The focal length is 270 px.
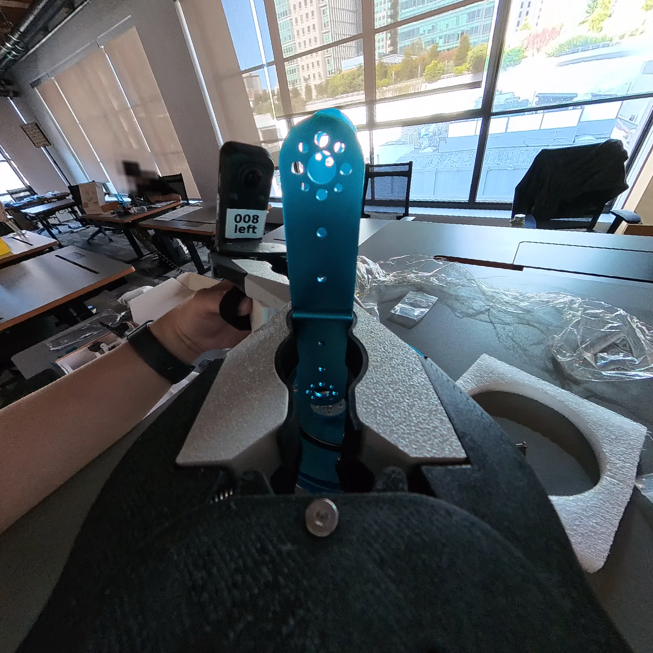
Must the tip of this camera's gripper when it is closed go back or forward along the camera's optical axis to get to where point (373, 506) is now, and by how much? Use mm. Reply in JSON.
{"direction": "back", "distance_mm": 102}

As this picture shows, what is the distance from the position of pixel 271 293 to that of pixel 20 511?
273 mm

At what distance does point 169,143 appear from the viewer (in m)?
4.953

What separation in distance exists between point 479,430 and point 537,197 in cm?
266.6

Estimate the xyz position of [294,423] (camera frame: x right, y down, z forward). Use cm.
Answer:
(-0.9, 2.7, 7.6)

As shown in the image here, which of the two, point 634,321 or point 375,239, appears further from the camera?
point 375,239

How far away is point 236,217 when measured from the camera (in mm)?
254

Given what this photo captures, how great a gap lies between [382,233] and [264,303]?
0.474 m

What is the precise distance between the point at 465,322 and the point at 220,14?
4.983 metres

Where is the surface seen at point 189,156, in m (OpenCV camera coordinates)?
(-2.341, -2.899, 4.685)

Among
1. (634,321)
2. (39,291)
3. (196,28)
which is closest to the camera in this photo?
(634,321)

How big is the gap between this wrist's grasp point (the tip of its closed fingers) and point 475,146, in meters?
3.623

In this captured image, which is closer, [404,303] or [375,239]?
[404,303]

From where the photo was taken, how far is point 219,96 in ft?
12.869

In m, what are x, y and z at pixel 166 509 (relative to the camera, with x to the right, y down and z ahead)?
(-0.032, 0.037, 0.055)

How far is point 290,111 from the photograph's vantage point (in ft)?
11.920

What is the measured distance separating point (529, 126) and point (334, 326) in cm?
361.1

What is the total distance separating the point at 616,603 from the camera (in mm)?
144

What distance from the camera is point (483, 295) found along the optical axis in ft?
1.222

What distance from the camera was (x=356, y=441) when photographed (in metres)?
0.076

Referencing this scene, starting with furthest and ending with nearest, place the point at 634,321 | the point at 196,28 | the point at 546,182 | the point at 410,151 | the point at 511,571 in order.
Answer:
1. the point at 196,28
2. the point at 410,151
3. the point at 546,182
4. the point at 634,321
5. the point at 511,571

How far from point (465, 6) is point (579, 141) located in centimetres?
152.8

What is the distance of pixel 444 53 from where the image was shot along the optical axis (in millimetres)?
2565

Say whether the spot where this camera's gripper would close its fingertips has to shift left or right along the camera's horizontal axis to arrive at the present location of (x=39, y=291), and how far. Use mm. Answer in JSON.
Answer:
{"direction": "left", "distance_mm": 1789}

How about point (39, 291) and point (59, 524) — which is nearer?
point (59, 524)

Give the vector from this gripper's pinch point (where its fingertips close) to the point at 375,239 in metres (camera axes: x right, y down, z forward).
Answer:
(0.105, -0.170, 0.425)

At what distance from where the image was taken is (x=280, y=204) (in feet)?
14.465
